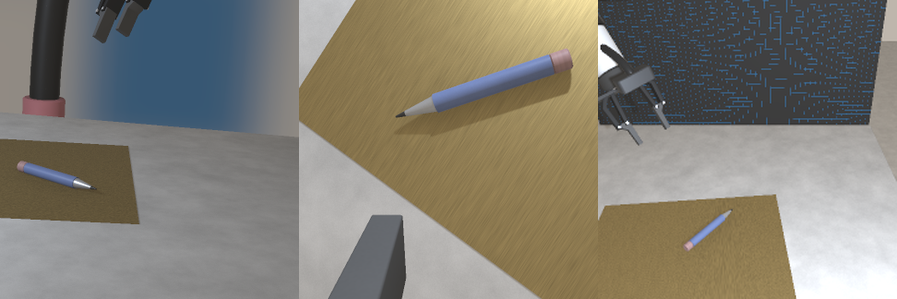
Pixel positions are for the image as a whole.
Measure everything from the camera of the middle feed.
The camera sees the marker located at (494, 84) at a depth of 28.2cm.
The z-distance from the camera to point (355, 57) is 33.3cm.
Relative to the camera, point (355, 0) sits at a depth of 34.1cm.
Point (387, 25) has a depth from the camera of 32.9cm.
